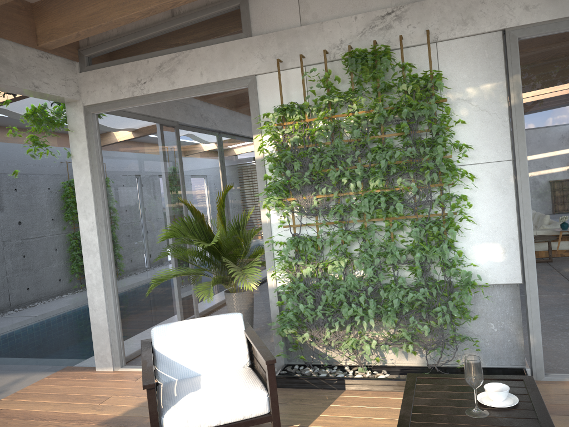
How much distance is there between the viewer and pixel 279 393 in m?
3.98

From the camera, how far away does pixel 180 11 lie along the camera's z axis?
449 cm

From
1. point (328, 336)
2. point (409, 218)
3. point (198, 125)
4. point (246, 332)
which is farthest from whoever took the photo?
point (198, 125)

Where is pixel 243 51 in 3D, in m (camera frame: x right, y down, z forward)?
(-0.35, -1.40, 4.28)

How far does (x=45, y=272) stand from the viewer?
971 cm

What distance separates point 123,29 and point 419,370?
4.07 metres

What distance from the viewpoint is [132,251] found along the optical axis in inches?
191

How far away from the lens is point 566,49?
357 centimetres

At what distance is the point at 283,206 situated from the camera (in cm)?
418

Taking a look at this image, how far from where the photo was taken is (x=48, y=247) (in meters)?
9.81

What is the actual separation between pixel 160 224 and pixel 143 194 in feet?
1.09

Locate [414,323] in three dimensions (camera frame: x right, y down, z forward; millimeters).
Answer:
(1000, 842, 3780)

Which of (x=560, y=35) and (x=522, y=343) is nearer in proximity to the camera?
(x=560, y=35)

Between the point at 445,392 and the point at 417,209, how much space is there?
145 cm

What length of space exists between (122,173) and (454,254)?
3147 mm

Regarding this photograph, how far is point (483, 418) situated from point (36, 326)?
725 cm

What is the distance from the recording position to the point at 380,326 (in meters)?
3.96

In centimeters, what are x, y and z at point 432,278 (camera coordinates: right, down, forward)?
(117, 51, 391)

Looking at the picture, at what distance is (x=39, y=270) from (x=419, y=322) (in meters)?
8.14

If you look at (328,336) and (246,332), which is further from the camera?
(328,336)

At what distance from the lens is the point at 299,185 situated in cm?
409

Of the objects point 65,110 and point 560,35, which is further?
point 65,110

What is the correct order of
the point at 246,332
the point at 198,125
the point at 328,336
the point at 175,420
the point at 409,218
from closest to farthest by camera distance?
the point at 175,420 → the point at 246,332 → the point at 409,218 → the point at 328,336 → the point at 198,125
